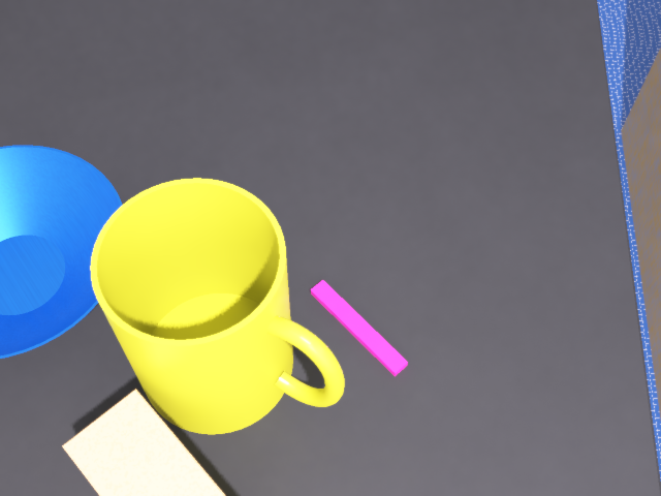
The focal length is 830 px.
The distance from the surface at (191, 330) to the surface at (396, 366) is 13 cm.
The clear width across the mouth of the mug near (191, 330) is 9 cm.
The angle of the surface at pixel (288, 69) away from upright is 90 degrees.
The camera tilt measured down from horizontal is 59 degrees.
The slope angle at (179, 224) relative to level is 90 degrees.
